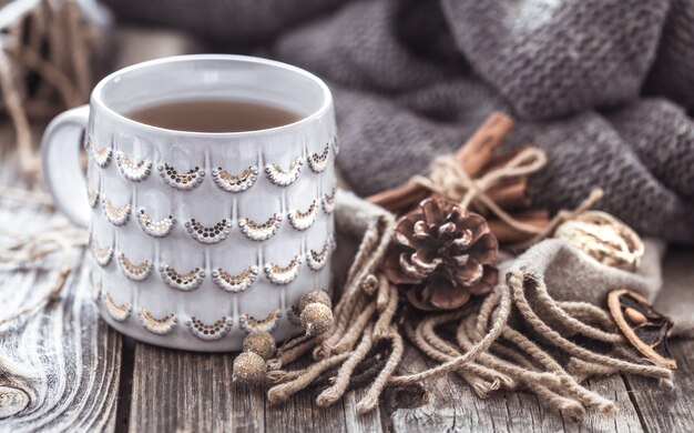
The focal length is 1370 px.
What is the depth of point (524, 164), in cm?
56.2
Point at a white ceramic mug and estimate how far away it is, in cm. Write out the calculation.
Pixel: (201, 201)
Opposite edges: (148, 63), (247, 330)
Size in the image = sqrt((247 - 148)^2 + (330 - 63)^2) = 285 px
Physical size: about 9.7 cm
Depth = focal length * physical size / size in the image = 1370 * 9.7 / 285 = 46.6 cm
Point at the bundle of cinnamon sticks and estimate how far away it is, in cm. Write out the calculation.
Pixel: (478, 168)
Opposite edges: (369, 197), (527, 183)
Size in the image = sqrt((527 - 369)^2 + (197 - 183)^2) = 159 px
Physical size: about 6.4 cm
Depth = focal length * physical size / size in the image = 1370 * 6.4 / 159 = 55.1 cm
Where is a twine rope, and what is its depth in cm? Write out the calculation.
Pixel: (480, 189)
Opposite edges: (416, 175), (589, 207)
Size in the image = sqrt((589 - 416)^2 + (207 - 175)^2) = 176 px
Physical size: about 7.0 cm
Depth = focal length * physical size / size in the image = 1370 * 7.0 / 176 = 54.5 cm
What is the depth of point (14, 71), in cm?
64.0
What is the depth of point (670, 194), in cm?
54.9
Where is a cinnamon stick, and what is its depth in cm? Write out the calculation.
Pixel: (463, 158)
Opposite edges: (385, 208), (512, 123)
Size in the image = sqrt((512 - 385)^2 + (208 - 123)^2) = 153 px
Physical size: about 6.2 cm
Depth = focal length * physical size / size in the image = 1370 * 6.2 / 153 = 55.5 cm
